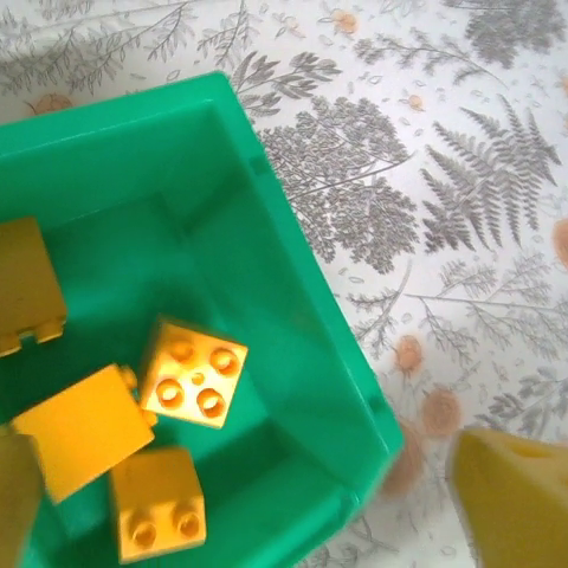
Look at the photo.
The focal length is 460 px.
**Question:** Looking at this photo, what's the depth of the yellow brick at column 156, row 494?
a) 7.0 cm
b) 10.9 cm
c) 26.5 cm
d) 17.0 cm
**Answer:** d

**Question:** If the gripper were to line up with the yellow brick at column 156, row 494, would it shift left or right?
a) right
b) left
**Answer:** b

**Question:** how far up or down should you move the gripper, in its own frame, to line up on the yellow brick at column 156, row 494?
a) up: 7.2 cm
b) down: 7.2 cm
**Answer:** b

